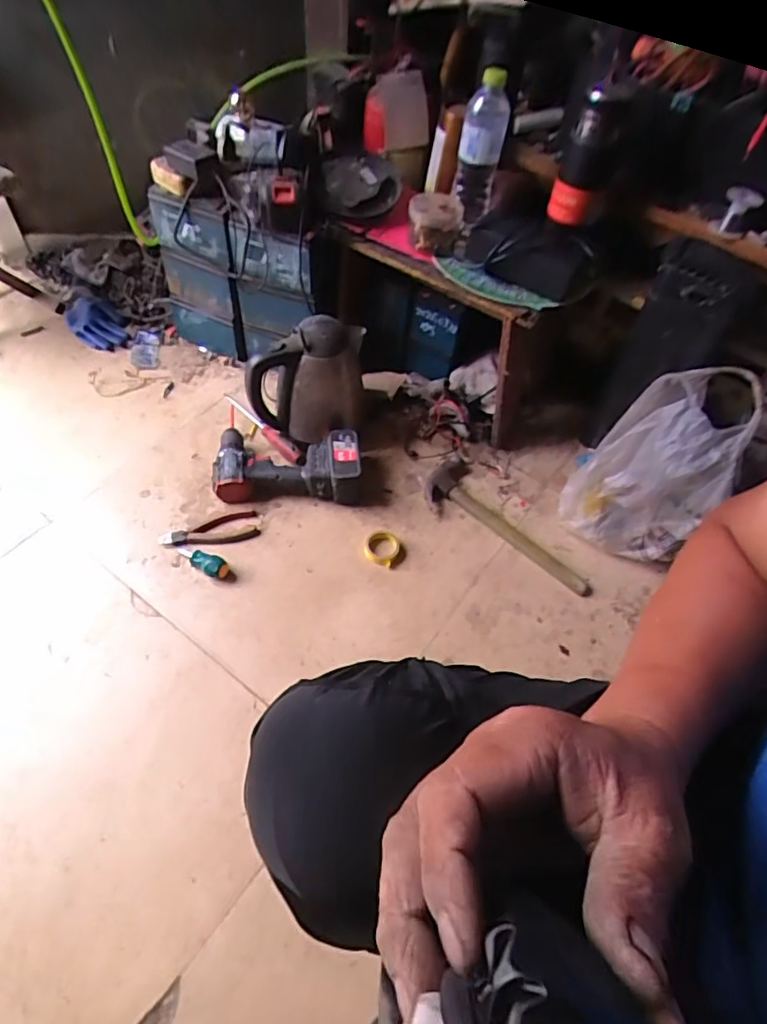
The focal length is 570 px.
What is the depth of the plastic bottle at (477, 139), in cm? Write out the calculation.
Edge pixels: (497, 66), (464, 234)
Real span parallel to the image plane ≈ 27.8 cm
Span in the image = sqrt((497 - 464)^2 + (234 - 66)^2) = 171 px
Depth = focal length * real span / span in the image = 570 * 27.8 / 171 = 92.7 cm
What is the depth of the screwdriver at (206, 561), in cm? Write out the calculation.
Edge pixels: (177, 548), (228, 573)
Real span parallel to the image plane ≈ 8.8 cm
Span in the image = sqrt((228 - 177)^2 + (573 - 548)^2) = 57 px
Depth = focal length * real span / span in the image = 570 * 8.8 / 57 = 88.0 cm
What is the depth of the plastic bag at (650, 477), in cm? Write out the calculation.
Edge pixels: (751, 371), (591, 545)
Real span parallel to the image plane ≈ 36.7 cm
Span in the image = sqrt((751 - 591)^2 + (545 - 371)^2) = 236 px
Depth = focal length * real span / span in the image = 570 * 36.7 / 236 = 88.6 cm
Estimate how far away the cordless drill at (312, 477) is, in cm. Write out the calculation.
Edge pixels: (212, 466), (362, 469)
Real span parallel to the image plane ≈ 25.4 cm
Span in the image = sqrt((362 - 212)^2 + (469 - 466)^2) = 150 px
Depth = focal length * real span / span in the image = 570 * 25.4 / 150 = 96.5 cm
